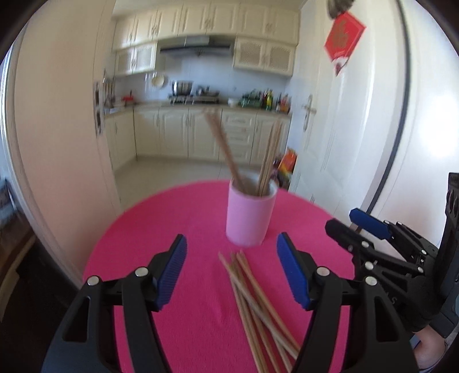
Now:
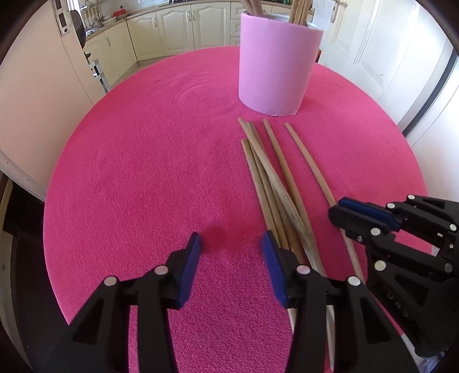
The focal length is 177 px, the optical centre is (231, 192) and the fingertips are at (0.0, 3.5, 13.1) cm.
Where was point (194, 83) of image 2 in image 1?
[197, 219]
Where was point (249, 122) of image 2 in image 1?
[232, 254]
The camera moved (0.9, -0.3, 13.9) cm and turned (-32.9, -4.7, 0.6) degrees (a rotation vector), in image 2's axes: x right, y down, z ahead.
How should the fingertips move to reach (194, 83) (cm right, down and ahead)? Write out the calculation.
In image 1: (197, 219)
Lens distortion: too large to triangulate
Estimated depth: about 21.1 cm
Right of the camera: about -5.3 cm
Down from the camera: about -15.2 cm
Offset = (right, down, depth) - fingertips = (-5.3, -15.2, 21.1) - (0.0, 3.5, 13.1) = (-5.3, -18.7, 8.0) cm
Between the fingers? no
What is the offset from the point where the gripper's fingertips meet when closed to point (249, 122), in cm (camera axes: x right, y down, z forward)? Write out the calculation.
In image 1: (232, 254)
Lens distortion: too large to triangulate
Estimated depth: about 17.5 cm
Right of the camera: about 1.8 cm
Down from the camera: about -7.3 cm
Offset = (right, down, depth) - fingertips = (1.8, -7.3, 17.5) - (0.0, 3.5, 13.1) = (1.8, -10.8, 4.4) cm
Between the fingers? no
